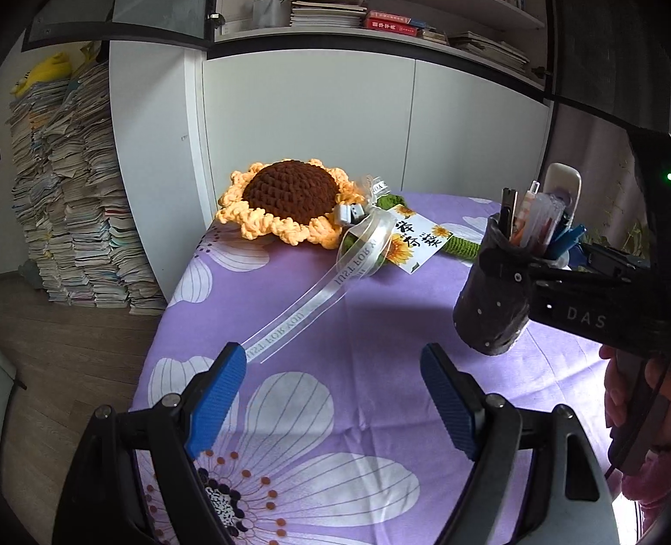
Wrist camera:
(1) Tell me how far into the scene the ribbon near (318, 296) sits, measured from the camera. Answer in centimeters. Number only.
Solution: 26.0
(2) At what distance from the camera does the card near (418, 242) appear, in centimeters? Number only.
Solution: 29.9
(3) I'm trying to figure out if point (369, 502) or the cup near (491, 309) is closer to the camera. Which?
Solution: point (369, 502)
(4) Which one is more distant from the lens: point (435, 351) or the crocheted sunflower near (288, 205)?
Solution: crocheted sunflower near (288, 205)
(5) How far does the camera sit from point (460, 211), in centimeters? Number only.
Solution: 44.8
